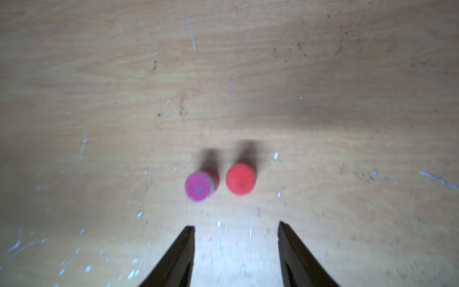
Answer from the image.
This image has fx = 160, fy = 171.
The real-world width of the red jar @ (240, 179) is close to 1.3 inches.
